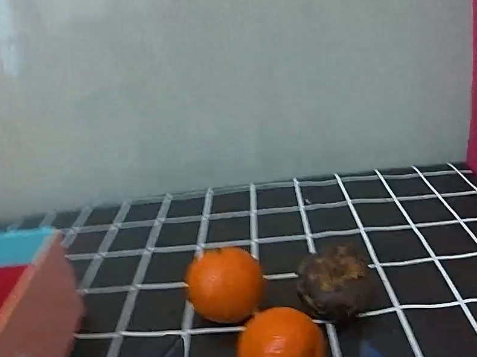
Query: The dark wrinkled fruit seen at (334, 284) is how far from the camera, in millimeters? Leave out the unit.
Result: 236
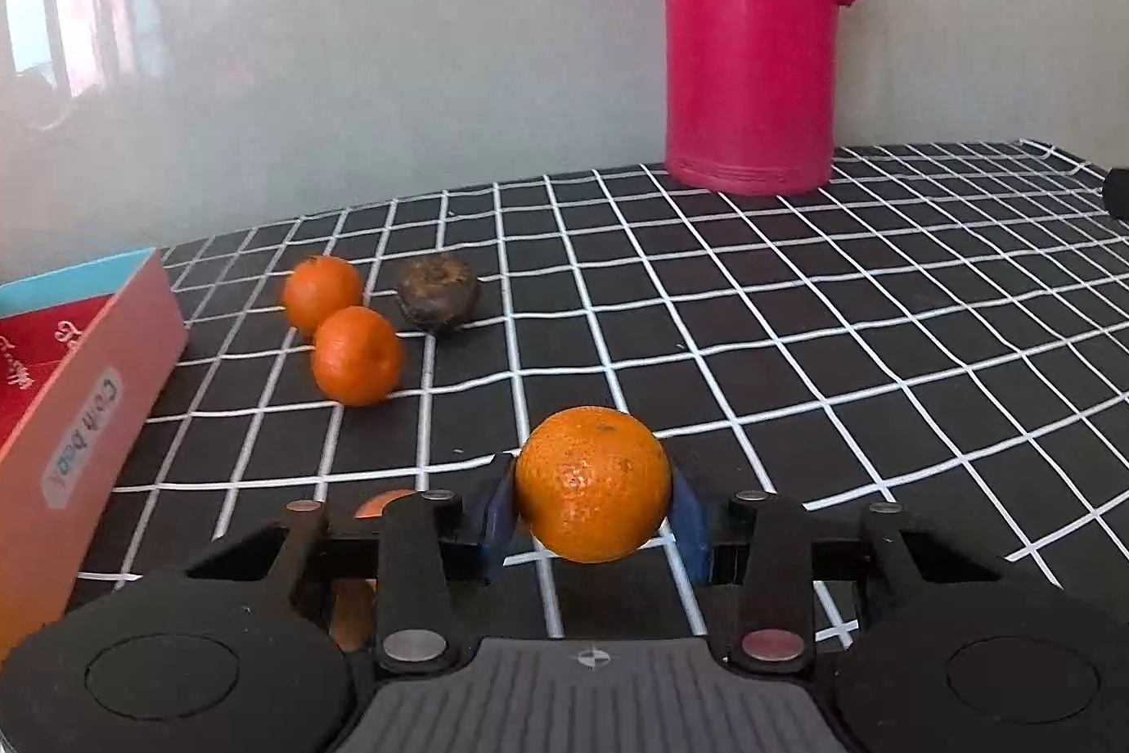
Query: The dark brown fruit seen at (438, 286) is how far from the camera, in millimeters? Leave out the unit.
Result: 284
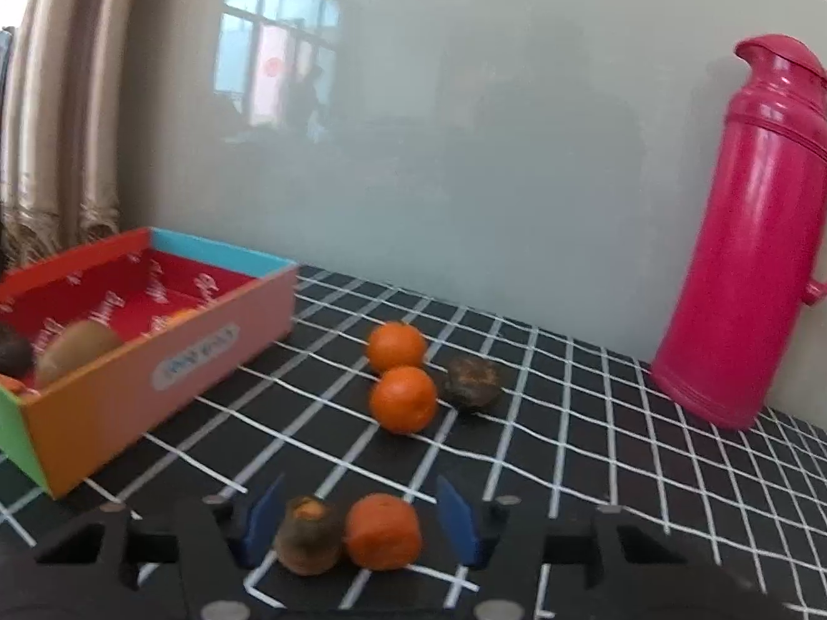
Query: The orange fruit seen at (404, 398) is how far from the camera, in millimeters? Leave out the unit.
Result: 265
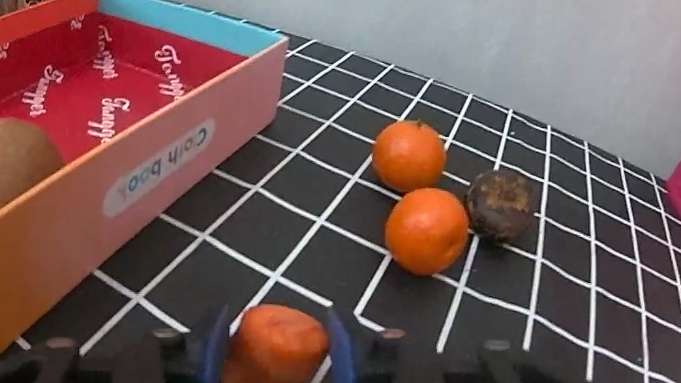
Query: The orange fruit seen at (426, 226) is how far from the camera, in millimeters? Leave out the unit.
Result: 210
